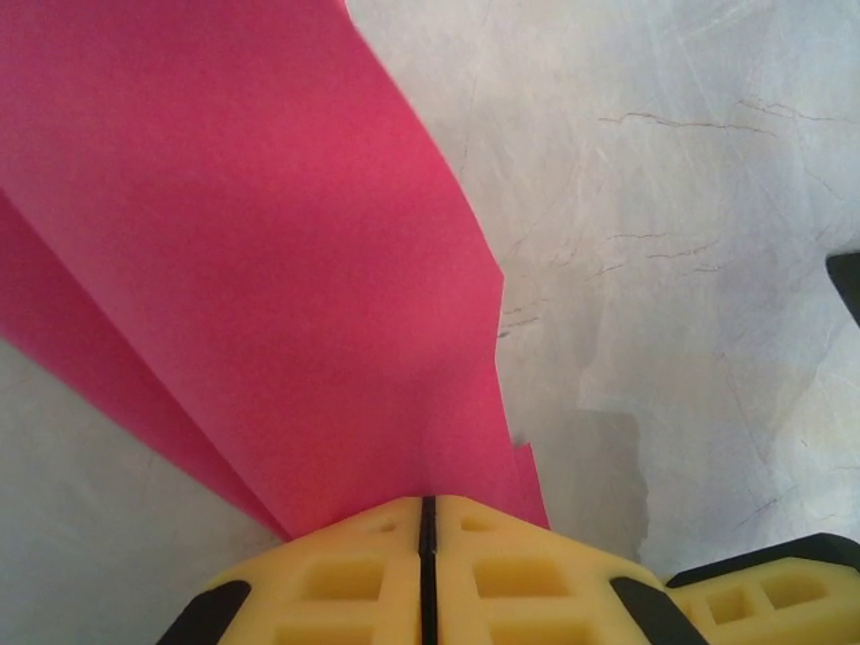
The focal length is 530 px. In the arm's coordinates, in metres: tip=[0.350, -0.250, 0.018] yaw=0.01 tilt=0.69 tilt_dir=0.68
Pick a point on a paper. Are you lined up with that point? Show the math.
Paper: pixel (269, 242)
Going straight down, the gripper lands at: (424, 522)
Offset right in the picture ≈ -0.027 m
Offset up in the picture ≈ 0.048 m
Picture right, in the arm's axes = (cos(yaw), sin(yaw)) = (cos(0.01), sin(0.01)) = (1.000, 0.010)
Picture up, in the arm's axes = (-sin(yaw), cos(yaw)) = (-0.010, 1.000)
Move = offset right × picture right + offset up × picture up = -0.027 × (1.000, 0.010) + 0.048 × (-0.010, 1.000) = (-0.027, 0.048) m
New position = tip + move = (0.350, -0.250) + (-0.027, 0.048) = (0.323, -0.202) m
Length of the move = √((-0.027)² + 0.048²) = 0.055 m
Lined up (within 0.02 m)? 0.055 ≥ 0.02, so no
